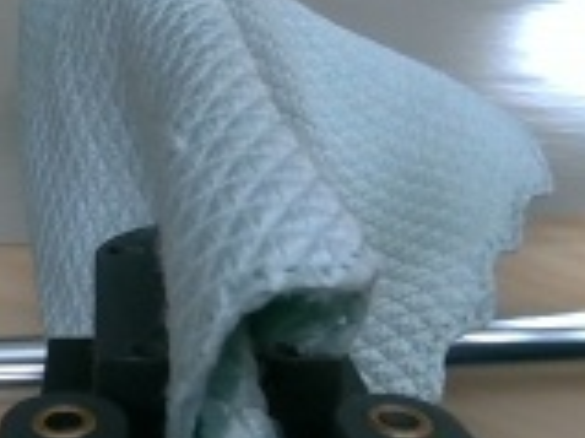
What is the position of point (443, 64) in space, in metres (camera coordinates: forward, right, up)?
(0.170, 0.029, 0.030)

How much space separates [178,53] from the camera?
0.295ft

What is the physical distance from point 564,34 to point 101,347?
0.135 metres

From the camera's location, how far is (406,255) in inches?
4.04

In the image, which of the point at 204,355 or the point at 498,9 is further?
the point at 498,9

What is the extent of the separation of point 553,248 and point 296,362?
7.6 cm

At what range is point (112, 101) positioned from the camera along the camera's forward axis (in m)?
0.098

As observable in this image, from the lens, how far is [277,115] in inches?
3.44

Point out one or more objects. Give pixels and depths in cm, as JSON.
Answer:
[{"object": "pale cloth", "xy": [263, 145], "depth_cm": 8.4}]

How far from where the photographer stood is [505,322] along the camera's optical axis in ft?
0.377

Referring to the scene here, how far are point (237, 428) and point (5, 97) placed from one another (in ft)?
0.332

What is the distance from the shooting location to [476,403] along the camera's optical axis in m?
0.104

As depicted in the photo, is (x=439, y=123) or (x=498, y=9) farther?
(x=498, y=9)

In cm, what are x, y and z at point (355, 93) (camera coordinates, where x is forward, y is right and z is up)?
(10.5, 0.7, 1.6)

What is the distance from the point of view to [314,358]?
80 millimetres

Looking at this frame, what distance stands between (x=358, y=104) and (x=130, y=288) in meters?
0.038

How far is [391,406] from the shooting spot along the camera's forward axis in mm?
79

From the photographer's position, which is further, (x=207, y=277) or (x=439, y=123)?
(x=439, y=123)
